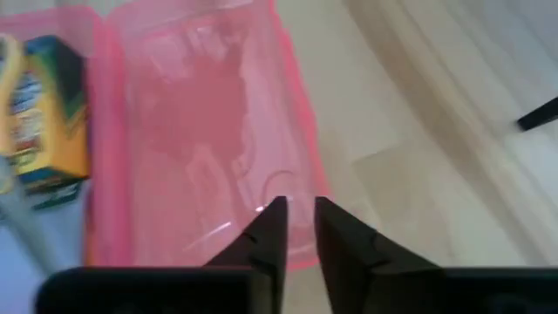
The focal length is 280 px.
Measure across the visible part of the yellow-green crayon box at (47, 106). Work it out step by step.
Actual size: about 10.7 cm
Opposite edges: (45, 37), (51, 187)
Size in pixels = sqrt((51 - 45)^2 + (187 - 37)^2) = 150 px
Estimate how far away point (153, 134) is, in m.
0.215
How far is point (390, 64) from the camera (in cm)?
24.3
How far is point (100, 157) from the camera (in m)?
0.202
